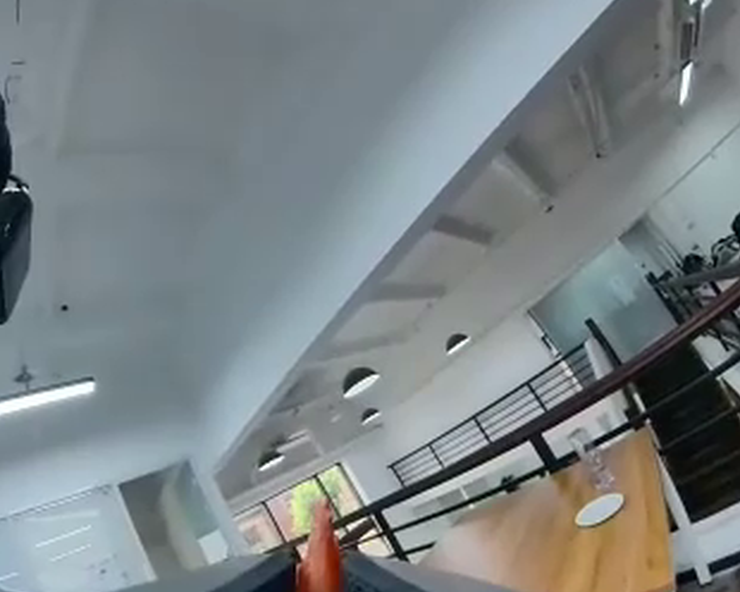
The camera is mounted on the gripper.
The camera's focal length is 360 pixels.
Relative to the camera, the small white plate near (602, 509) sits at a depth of 82.9 centimetres.
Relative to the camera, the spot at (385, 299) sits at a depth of 612.5 centimetres.
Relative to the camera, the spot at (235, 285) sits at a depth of 305.5 centimetres.
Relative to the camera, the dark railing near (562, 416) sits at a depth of 149.3 centimetres.
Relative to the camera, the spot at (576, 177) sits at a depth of 644.5 centimetres.
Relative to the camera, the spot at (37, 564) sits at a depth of 177.4 centimetres.
